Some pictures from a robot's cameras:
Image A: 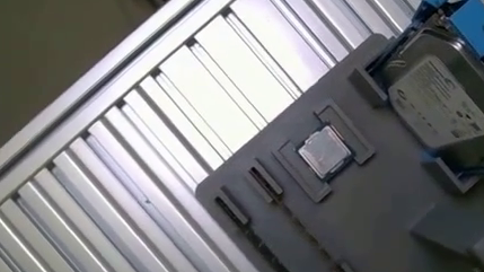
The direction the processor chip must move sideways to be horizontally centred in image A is left.
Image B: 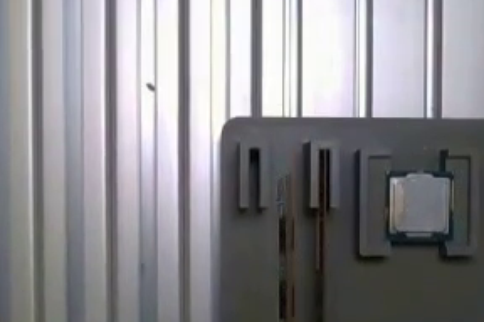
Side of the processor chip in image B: right.
